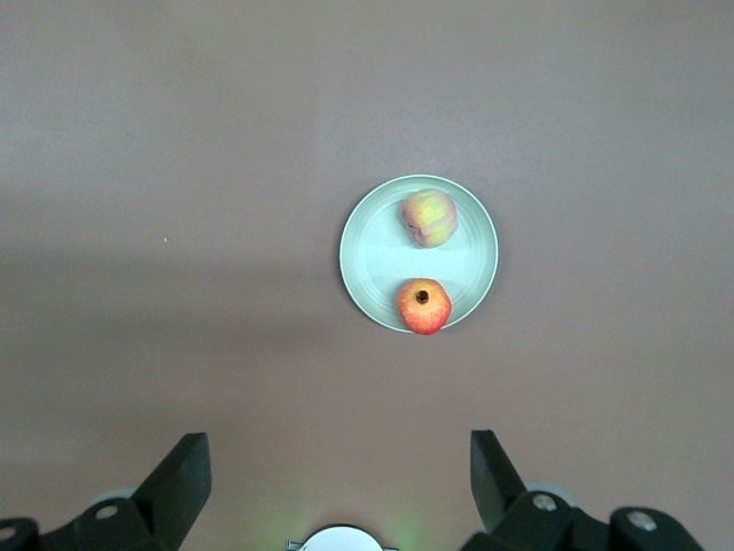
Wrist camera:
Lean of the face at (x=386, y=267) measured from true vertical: 88 deg
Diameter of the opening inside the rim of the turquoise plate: 21.2 cm
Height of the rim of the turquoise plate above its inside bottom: 1.4 cm
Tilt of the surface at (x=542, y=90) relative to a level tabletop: 0 deg
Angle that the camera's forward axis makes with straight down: 9 deg
